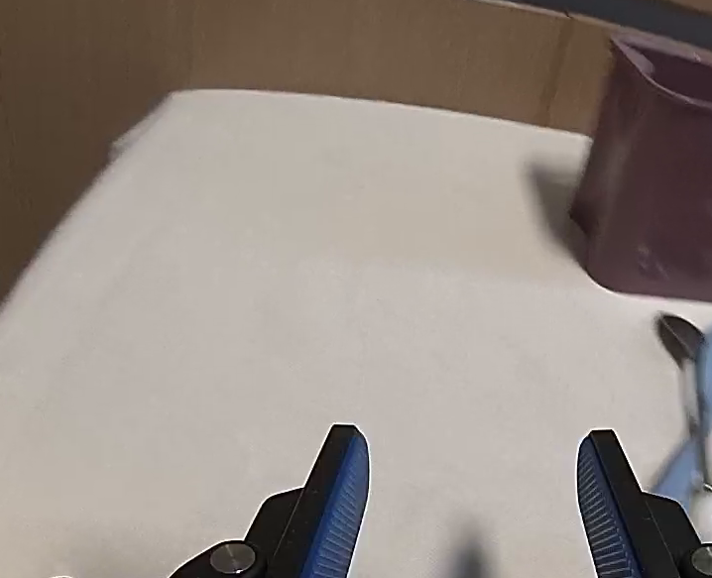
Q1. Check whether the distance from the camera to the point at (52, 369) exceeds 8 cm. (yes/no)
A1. Yes

